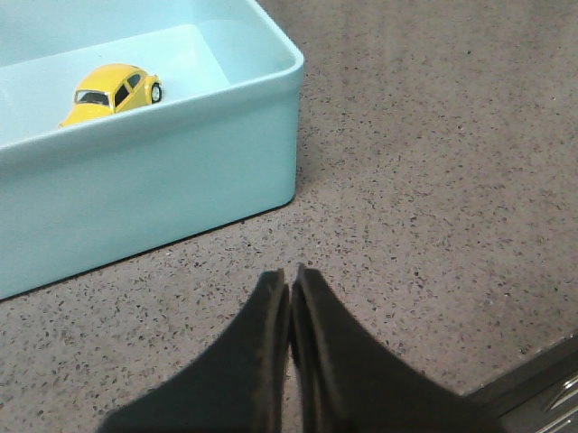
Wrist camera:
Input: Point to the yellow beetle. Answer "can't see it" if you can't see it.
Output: <109, 91>
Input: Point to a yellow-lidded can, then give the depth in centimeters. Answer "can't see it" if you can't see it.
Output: can't see it
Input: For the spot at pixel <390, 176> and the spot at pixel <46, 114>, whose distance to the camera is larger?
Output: The spot at pixel <46, 114> is more distant.
